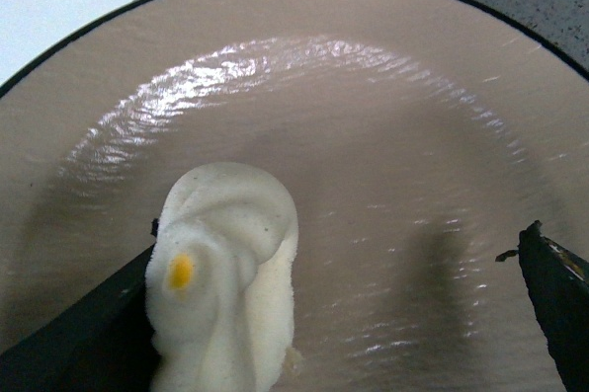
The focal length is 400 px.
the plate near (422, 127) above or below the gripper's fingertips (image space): Above.
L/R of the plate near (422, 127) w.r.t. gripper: Right.
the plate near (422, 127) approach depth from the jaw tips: 0.056 m.
